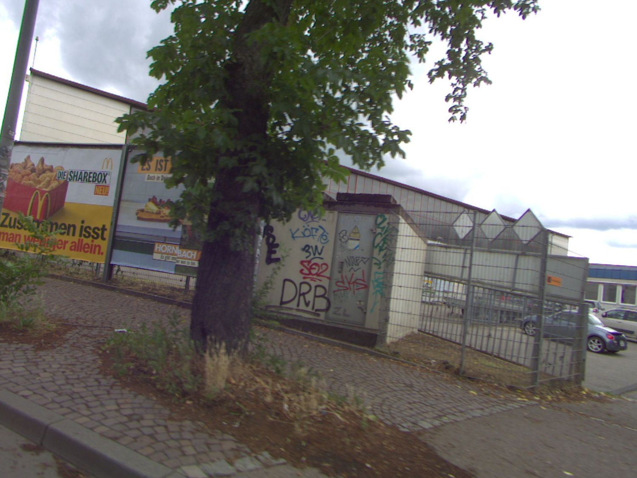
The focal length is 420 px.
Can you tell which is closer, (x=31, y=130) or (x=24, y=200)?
(x=24, y=200)

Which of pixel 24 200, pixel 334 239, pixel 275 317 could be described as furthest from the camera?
pixel 24 200

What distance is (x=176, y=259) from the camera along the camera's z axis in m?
8.52

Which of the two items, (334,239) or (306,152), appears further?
(334,239)

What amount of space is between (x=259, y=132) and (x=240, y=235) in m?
1.01

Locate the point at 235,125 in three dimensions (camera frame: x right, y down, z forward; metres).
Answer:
(-0.73, -0.95, 3.63)

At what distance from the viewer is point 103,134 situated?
23695 mm

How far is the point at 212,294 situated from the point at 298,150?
5.10ft

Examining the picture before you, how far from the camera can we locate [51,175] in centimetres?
989

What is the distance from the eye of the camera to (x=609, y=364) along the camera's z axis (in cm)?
1308

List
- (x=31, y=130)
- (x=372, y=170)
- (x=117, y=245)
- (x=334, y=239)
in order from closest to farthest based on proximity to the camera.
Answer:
(x=372, y=170) → (x=334, y=239) → (x=117, y=245) → (x=31, y=130)

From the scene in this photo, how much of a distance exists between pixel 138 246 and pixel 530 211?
332 inches

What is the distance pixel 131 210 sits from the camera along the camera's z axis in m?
9.11

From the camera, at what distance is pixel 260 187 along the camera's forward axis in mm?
4201

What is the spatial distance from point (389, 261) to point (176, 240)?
14.3 feet

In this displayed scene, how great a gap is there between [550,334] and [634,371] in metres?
8.43

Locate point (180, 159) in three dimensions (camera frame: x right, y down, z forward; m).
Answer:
(-1.16, -0.64, 3.49)

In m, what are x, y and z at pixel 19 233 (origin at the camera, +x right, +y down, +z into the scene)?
(-7.40, -0.13, 9.96)

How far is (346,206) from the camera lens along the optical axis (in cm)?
826

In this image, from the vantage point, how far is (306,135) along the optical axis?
352 cm

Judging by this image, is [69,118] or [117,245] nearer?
[117,245]

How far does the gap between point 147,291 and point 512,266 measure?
799 cm

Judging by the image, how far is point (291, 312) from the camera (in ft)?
27.5
